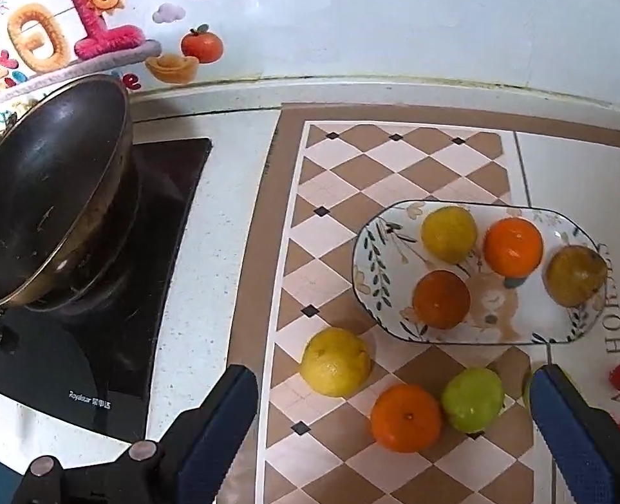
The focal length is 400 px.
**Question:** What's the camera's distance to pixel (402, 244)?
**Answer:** 0.414 m.

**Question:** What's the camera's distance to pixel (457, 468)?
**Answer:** 0.311 m.

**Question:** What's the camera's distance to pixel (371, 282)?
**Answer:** 0.393 m.

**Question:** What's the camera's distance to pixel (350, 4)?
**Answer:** 0.398 m.

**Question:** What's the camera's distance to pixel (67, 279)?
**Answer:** 0.365 m.

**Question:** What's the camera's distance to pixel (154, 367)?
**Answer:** 0.405 m.

